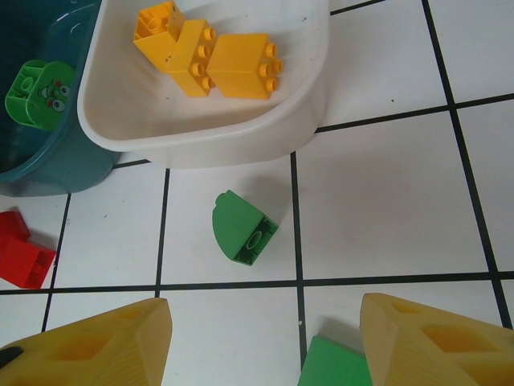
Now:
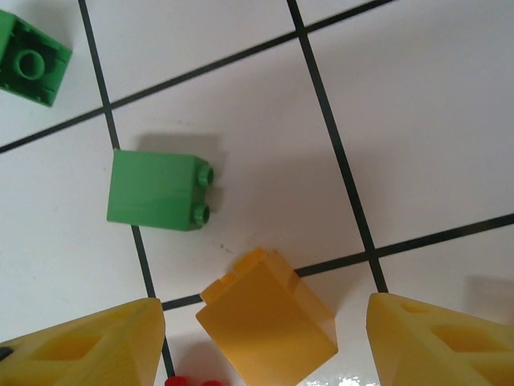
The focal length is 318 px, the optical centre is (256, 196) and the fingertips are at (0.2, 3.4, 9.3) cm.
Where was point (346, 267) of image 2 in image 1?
out of view
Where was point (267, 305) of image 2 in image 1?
out of view
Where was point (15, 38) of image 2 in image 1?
[257, 227]
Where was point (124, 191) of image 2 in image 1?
[316, 379]
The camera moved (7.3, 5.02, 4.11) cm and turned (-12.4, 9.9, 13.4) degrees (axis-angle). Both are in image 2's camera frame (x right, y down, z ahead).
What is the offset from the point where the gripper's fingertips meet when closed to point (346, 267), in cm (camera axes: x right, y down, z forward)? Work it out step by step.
Same point in image 1: out of view, so can't triangulate
Depth ≈ 13.0 cm
Right of the camera = (x - centre x) * depth / focal length = (346 - 256) * 13.0 / 318 = 3.7 cm
Down from the camera = (y - centre y) * depth / focal length = (267 - 196) * 13.0 / 318 = 2.9 cm
From the fingertips = (right, down, depth) - fingertips = (3.7, 2.9, 13.0) - (0.2, 3.4, 9.3) = (3.5, -0.5, 3.7) cm
If I closed now, would that point be between the fingertips? no
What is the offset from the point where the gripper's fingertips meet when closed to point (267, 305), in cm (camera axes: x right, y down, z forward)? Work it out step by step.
Same point in image 1: out of view, so can't triangulate
Depth ≈ 10.5 cm
Right of the camera = (x - centre x) * depth / focal length = (267 - 256) * 10.5 / 318 = 0.4 cm
Down from the camera = (y - centre y) * depth / focal length = (305 - 196) * 10.5 / 318 = 3.6 cm
From the fingertips = (right, down, depth) - fingertips = (0.4, 3.6, 10.5) - (0.2, 3.4, 9.3) = (0.2, 0.2, 1.2) cm
If I closed now, would that point be between the fingertips? maybe
